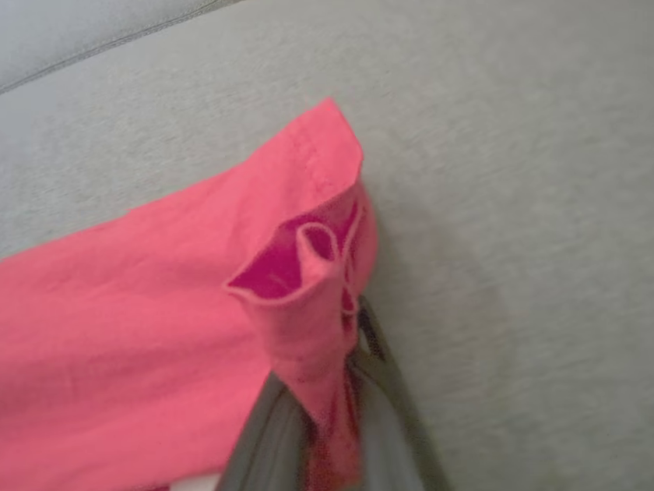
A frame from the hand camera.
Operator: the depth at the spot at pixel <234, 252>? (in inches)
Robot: Looks like 4.8 inches.
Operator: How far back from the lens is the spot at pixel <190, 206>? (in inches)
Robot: 5.5 inches from the camera.
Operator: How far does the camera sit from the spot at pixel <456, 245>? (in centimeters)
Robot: Roughly 12.8 centimeters.
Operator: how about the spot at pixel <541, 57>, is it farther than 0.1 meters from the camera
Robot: Yes.
